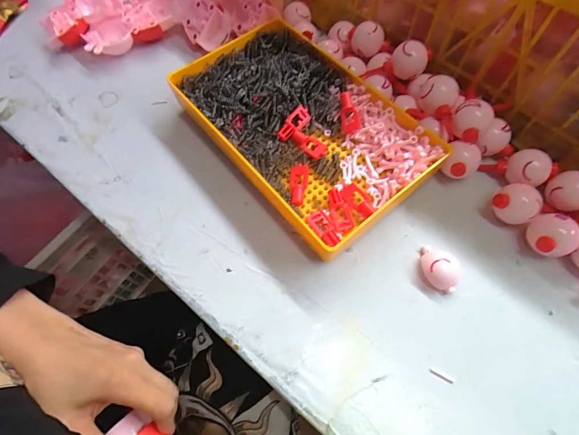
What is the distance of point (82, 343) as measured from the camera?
0.923ft

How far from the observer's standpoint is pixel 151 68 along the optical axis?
404 millimetres

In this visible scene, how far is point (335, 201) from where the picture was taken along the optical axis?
28.3cm

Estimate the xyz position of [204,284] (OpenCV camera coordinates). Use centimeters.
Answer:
(-7.1, 5.7, 27.8)

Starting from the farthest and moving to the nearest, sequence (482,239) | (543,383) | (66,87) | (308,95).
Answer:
(66,87), (308,95), (482,239), (543,383)

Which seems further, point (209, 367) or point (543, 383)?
point (209, 367)

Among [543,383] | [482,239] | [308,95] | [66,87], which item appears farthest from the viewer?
[66,87]

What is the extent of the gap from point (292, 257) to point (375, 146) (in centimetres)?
13.1

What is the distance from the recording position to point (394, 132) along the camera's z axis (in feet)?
1.030

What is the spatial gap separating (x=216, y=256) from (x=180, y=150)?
0.130m

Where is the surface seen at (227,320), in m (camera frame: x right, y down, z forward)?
(-0.050, 0.083, 0.265)

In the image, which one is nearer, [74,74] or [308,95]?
[308,95]

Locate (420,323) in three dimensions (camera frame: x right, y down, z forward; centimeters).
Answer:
(10.4, 8.4, 26.1)

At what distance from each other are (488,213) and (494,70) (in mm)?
142

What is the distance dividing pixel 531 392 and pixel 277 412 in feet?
0.763

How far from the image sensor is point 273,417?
344 mm

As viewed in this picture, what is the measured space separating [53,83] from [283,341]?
40.0 cm

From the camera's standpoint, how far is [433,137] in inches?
11.69

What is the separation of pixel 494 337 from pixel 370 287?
0.100m

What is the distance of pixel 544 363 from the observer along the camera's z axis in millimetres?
245

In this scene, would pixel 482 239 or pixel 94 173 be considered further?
pixel 94 173

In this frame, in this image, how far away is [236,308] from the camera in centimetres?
26.8

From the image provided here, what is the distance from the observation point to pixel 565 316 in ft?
0.855
